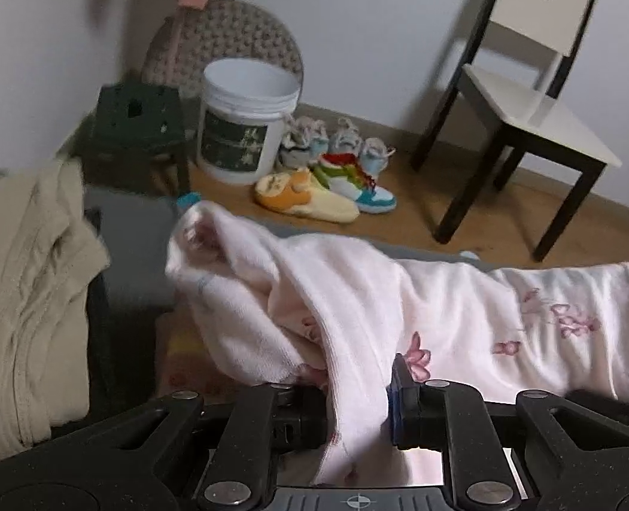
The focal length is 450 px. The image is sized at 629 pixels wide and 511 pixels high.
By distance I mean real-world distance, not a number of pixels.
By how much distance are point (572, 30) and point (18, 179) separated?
1497mm

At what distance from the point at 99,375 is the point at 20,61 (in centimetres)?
77.4

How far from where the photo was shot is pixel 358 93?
1.412 meters

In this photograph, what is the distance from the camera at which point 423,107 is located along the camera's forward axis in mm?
1439

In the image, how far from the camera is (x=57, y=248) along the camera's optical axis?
0.198 meters

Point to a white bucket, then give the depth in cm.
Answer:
(245, 117), 100.6 cm

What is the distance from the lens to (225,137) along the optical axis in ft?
3.416

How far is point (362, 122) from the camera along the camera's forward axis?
1475mm

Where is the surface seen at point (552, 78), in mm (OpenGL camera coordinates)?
(785, 600, -1272)

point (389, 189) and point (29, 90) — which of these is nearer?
point (29, 90)

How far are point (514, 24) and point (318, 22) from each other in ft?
1.960

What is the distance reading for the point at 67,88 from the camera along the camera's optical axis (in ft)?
2.987

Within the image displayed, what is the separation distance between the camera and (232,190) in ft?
3.647

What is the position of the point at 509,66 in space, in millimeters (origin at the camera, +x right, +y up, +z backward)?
(622, 619, -1273)

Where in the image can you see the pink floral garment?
(454, 320)

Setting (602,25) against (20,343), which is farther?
(602,25)

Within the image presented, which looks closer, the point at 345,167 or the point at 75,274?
the point at 75,274

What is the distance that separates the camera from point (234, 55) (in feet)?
4.123

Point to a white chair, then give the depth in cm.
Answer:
(533, 94), 121.8 cm

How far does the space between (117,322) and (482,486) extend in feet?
0.732
